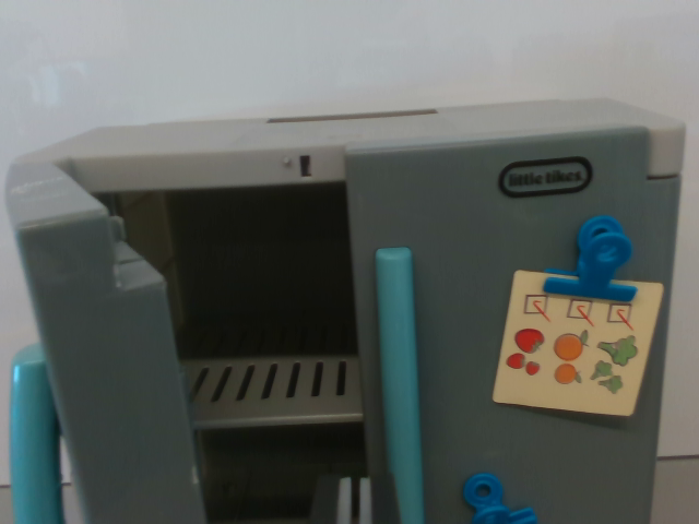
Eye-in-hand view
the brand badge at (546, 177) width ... 0.6 inches
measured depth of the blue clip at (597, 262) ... 12.5 inches
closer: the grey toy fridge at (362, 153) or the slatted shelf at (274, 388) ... the grey toy fridge
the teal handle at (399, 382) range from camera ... 12.9 inches
